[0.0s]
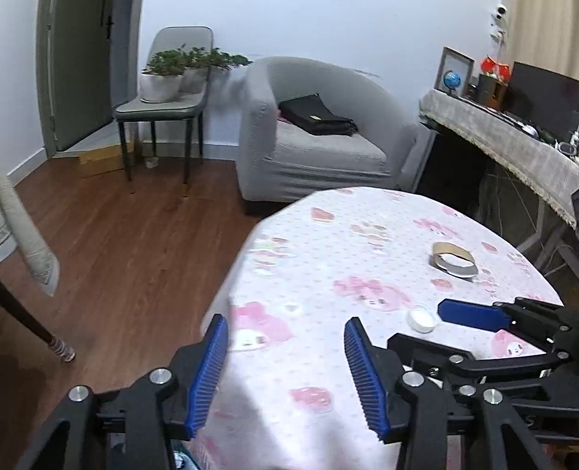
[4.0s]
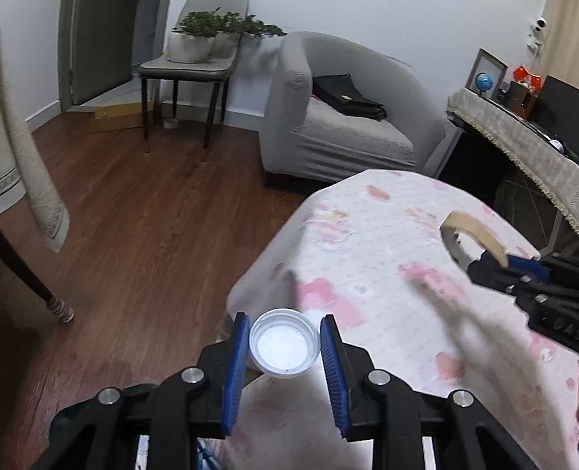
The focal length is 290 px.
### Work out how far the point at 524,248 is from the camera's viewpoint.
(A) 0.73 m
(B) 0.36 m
B

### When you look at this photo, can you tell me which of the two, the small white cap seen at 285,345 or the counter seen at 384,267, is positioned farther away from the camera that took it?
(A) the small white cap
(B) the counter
B

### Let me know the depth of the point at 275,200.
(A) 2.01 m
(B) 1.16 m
B

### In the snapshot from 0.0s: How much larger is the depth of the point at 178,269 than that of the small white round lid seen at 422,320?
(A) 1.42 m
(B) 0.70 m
B

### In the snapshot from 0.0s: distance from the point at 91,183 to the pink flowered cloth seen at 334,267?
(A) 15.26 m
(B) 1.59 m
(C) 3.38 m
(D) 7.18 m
B

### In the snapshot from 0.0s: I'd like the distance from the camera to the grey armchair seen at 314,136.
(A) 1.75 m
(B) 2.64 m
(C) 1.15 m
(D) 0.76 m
C

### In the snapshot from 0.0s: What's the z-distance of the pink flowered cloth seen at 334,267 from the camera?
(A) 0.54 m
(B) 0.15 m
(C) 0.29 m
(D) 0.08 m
C

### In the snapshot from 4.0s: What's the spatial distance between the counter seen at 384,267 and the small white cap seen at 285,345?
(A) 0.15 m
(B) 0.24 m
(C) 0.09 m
A

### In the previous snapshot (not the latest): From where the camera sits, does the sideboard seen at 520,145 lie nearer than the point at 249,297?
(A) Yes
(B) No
B

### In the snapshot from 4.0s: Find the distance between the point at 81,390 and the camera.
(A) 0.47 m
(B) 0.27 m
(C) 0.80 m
A

